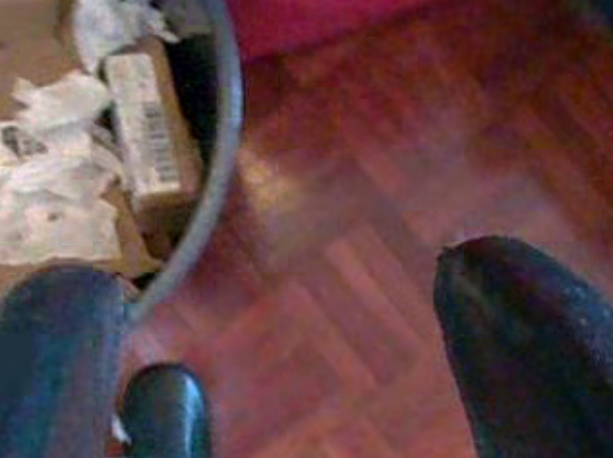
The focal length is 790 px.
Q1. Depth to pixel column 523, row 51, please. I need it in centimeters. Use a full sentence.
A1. Pixel column 523, row 51 lies at roughly 66.9 cm from the camera.

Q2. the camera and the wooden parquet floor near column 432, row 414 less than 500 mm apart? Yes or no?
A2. No

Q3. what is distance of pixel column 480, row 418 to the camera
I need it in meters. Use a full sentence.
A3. Relative to the camera, pixel column 480, row 418 sits at a depth of 0.090 m.

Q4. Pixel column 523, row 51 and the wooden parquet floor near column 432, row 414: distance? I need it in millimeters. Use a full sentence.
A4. The vector from pixel column 523, row 51 to the wooden parquet floor near column 432, row 414 has a length of 315 mm.

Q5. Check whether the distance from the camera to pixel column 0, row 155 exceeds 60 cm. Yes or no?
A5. No

